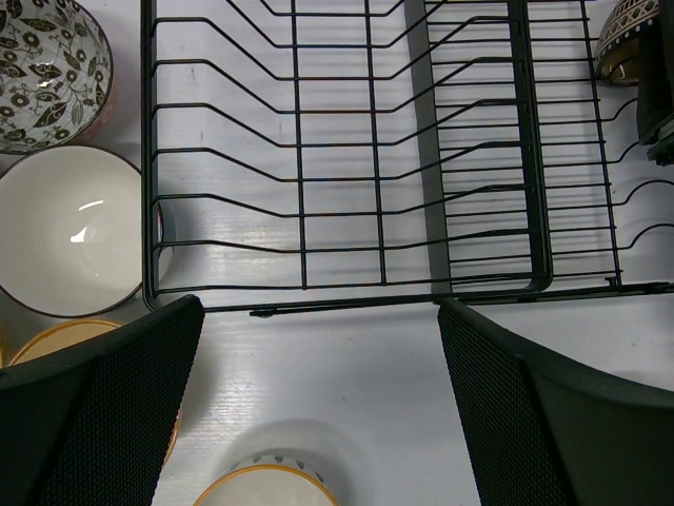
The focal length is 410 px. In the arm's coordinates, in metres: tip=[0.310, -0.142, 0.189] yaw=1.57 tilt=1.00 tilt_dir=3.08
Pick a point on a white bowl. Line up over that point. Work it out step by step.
White bowl: at (71, 245)
Spot straight below the gripper: (312, 304)
Gap right in the image ≈ -0.185 m
Gap up in the image ≈ 0.043 m
Image right, in the arm's axes = (cos(yaw), sin(yaw)) = (cos(1.57), sin(1.57)) = (0.001, 1.000)
Image up, in the arm's axes = (-sin(yaw), cos(yaw)) = (-1.000, 0.001)
Move = gap right × image right + gap up × image up = -0.185 × (0.001, 1.000) + 0.043 × (-1.000, 0.001) = (-0.043, -0.185) m
Goal = tip + move = (0.310, -0.142) + (-0.043, -0.185) = (0.267, -0.327) m
Length of the move = √((-0.043)² + (-0.185)²) = 0.190 m
Lined up already (within 0.02 m)? 0.190 ≥ 0.02, so no
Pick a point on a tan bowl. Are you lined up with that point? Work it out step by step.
Tan bowl: at (66, 334)
Spot straight below the gripper: (312, 304)
Gap right in the image ≈ -0.158 m
Gap up in the image ≈ -0.022 m
Image right, in the arm's axes = (cos(yaw), sin(yaw)) = (cos(1.57), sin(1.57)) = (0.001, 1.000)
Image up, in the arm's axes = (-sin(yaw), cos(yaw)) = (-1.000, 0.001)
Move = gap right × image right + gap up × image up = -0.158 × (0.001, 1.000) + (-0.022) × (-1.000, 0.001) = (0.022, -0.158) m
Goal = tip + move = (0.310, -0.142) + (0.022, -0.158) = (0.332, -0.300) m
Length of the move = √(0.022² + (-0.158)²) = 0.160 m
Lined up (within 0.02 m)? 0.160 ≥ 0.02, so no
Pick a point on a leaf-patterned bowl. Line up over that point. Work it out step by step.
Leaf-patterned bowl: at (55, 47)
Spot straight below the gripper: (312, 304)
Gap right in the image ≈ -0.200 m
Gap up in the image ≈ 0.195 m
Image right, in the arm's axes = (cos(yaw), sin(yaw)) = (cos(1.57), sin(1.57)) = (0.001, 1.000)
Image up, in the arm's axes = (-sin(yaw), cos(yaw)) = (-1.000, 0.001)
Move = gap right × image right + gap up × image up = -0.200 × (0.001, 1.000) + 0.195 × (-1.000, 0.001) = (-0.195, -0.200) m
Goal = tip + move = (0.310, -0.142) + (-0.195, -0.200) = (0.115, -0.342) m
Length of the move = √((-0.195)² + (-0.200)²) = 0.279 m
Lined up already (within 0.02 m)? 0.279 ≥ 0.02, so no
